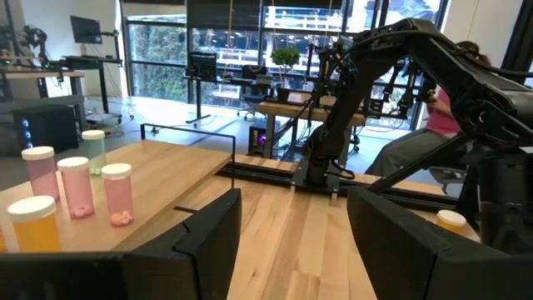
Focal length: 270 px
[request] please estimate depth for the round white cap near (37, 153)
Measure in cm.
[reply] 29 cm
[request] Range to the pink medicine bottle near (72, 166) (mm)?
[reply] 270 mm
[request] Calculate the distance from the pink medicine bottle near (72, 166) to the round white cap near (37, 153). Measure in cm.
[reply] 6 cm
